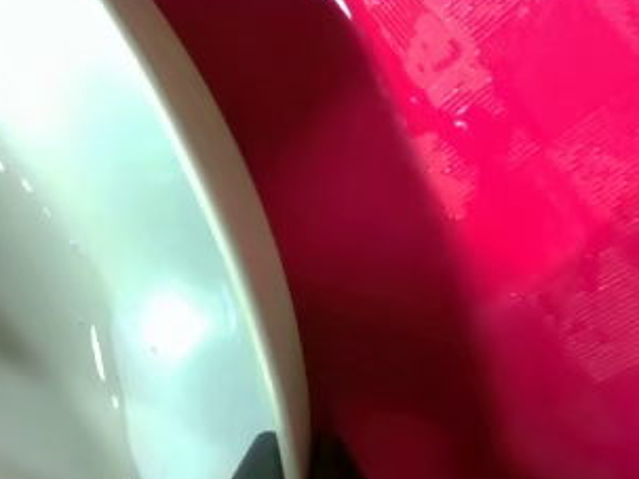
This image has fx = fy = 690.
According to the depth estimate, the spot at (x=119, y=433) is 12 centimeters from the camera.
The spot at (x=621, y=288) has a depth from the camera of 8 centimeters.
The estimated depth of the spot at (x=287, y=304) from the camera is 10 centimeters.
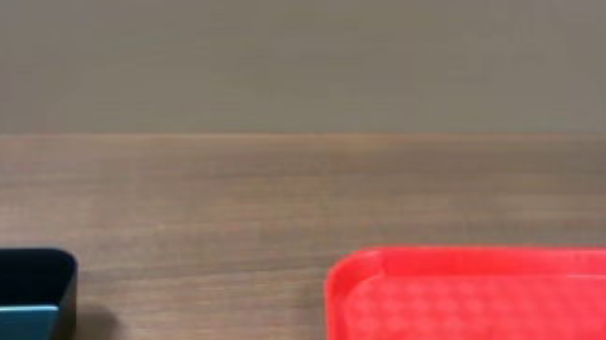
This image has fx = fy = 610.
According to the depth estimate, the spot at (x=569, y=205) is 50 centimeters from the camera.
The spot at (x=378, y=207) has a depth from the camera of 49 centimeters.
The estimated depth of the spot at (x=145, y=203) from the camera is 49 centimeters.
